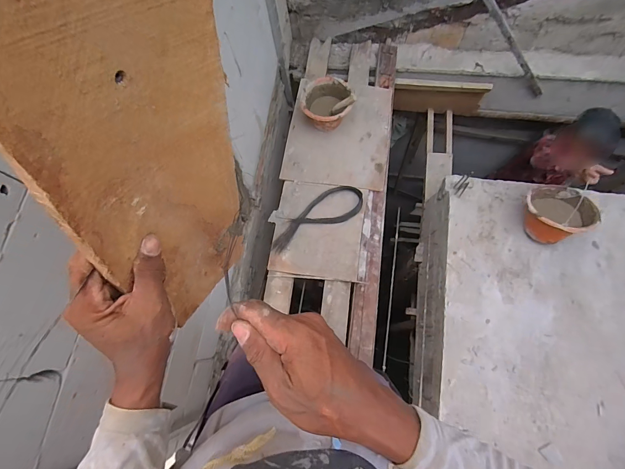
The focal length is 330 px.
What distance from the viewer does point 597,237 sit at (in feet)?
4.814

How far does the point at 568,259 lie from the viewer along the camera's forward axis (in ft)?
4.745

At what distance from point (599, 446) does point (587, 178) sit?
3.319 feet

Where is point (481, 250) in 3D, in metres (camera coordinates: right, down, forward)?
(0.773, 0.072, 1.494)

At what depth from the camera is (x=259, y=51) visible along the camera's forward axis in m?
1.496

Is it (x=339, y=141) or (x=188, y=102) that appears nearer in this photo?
(x=188, y=102)

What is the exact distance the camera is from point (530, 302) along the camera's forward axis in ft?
4.630

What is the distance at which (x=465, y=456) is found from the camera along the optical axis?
10.09 inches

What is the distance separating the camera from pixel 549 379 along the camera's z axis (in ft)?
4.261

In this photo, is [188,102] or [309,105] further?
[309,105]

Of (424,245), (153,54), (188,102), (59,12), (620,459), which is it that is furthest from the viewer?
(424,245)

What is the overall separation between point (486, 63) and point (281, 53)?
1.259 m

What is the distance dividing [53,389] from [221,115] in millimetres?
618

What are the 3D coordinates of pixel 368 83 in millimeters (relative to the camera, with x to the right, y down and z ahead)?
(319, -860, 1866)

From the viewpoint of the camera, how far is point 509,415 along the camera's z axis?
1279 mm

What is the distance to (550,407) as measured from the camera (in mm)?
1277

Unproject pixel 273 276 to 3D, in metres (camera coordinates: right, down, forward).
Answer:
(-0.178, 0.190, 1.482)

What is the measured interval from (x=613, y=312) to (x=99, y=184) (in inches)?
72.55

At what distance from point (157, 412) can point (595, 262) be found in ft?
5.925

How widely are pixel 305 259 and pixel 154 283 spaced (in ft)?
3.902

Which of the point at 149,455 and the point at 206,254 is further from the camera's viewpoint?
the point at 206,254

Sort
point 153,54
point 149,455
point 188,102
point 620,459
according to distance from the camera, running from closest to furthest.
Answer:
point 153,54 → point 188,102 → point 149,455 → point 620,459

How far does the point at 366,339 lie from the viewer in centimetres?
136.8
